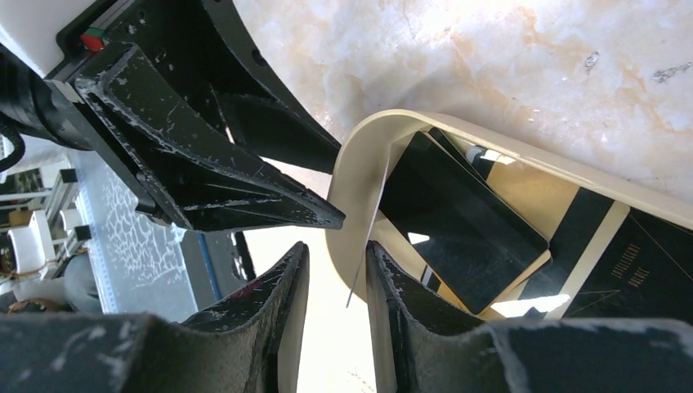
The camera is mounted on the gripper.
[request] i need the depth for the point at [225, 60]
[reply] about 16.0cm
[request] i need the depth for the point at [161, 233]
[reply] about 45.3cm
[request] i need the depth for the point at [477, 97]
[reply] about 17.4cm
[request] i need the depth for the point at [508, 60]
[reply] about 16.2cm
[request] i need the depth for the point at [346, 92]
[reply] about 22.8cm
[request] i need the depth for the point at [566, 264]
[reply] about 14.8cm
